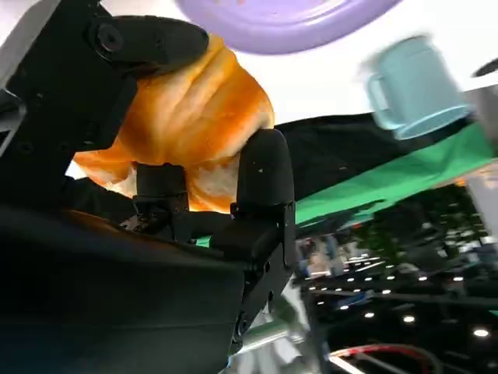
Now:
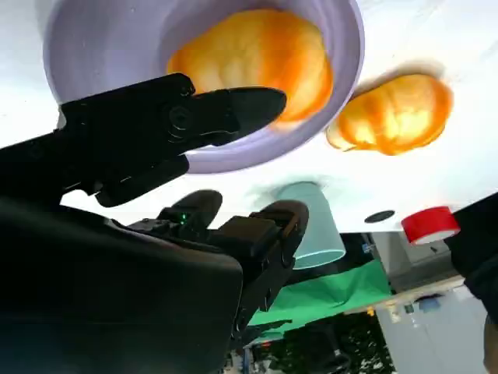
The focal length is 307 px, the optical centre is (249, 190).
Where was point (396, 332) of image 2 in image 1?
[490, 198]
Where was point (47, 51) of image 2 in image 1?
out of view
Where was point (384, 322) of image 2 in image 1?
[477, 190]
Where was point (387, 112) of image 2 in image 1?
out of view
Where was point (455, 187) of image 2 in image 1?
out of view
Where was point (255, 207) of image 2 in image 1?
[354, 81]
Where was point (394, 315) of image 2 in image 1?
[488, 181]
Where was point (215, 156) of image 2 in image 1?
[323, 25]
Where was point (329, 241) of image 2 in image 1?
[452, 99]
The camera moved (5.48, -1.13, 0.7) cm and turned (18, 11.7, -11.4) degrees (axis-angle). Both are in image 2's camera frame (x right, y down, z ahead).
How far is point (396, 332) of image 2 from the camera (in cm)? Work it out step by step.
Same point in image 1: (490, 198)
Lens distortion: small
Without the rotation = (490, 198) rotated by (-18, -11.7, 11.4) degrees = (401, 331)
Disparity in x = 401 - 396 = 5 px, too small to triangulate
Depth ≈ 244.2 cm
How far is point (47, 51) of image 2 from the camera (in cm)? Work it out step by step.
Same point in image 1: out of view, so can't triangulate
Depth ≈ 15.4 cm
